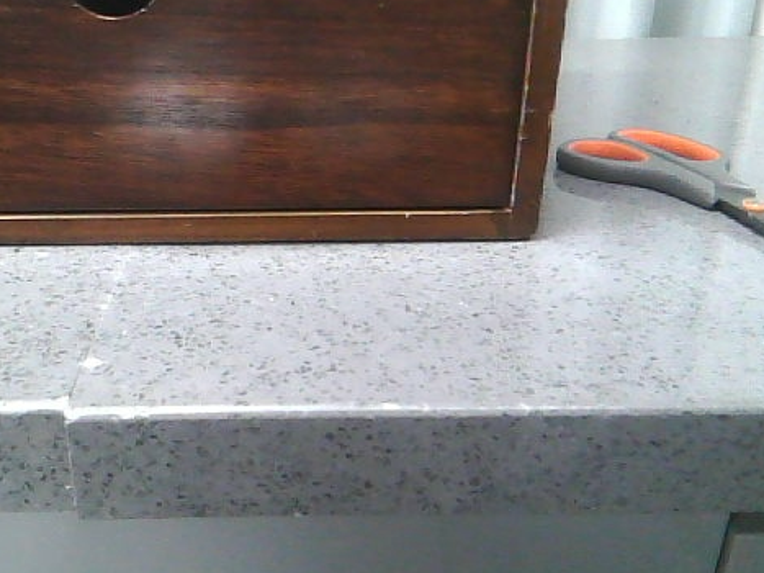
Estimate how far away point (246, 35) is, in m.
0.32
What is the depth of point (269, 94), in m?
0.33
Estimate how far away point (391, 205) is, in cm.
34.1
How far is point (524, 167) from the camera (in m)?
0.33
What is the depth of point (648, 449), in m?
0.24
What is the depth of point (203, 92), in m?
0.33
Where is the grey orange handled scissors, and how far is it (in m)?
(622, 156), 0.434 m
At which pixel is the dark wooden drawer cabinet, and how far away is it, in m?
(380, 59), 0.318 m
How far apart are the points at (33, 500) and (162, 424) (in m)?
0.05
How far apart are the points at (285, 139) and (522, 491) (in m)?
0.16
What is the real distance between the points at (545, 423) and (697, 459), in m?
0.05
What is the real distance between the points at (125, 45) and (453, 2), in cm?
12.9
